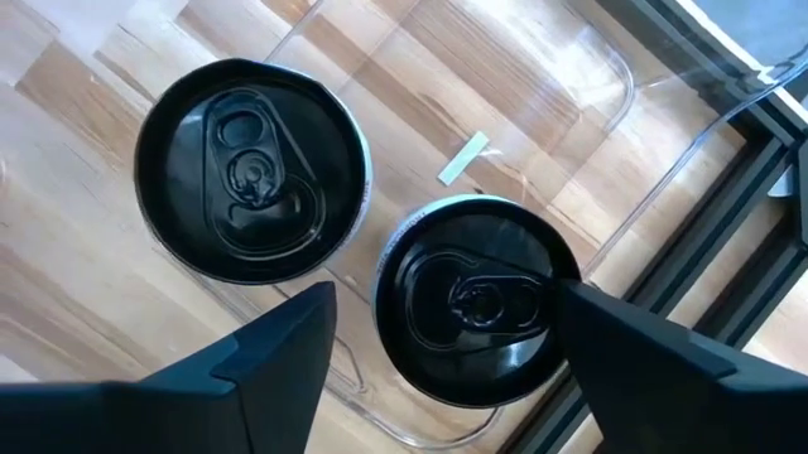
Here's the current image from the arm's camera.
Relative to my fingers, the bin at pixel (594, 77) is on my right.
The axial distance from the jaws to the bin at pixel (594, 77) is 0.18 meters.
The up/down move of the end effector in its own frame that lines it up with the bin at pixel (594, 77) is 0.05 meters up.
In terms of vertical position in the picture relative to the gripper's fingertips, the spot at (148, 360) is further down.
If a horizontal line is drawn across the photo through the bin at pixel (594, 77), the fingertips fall below it.
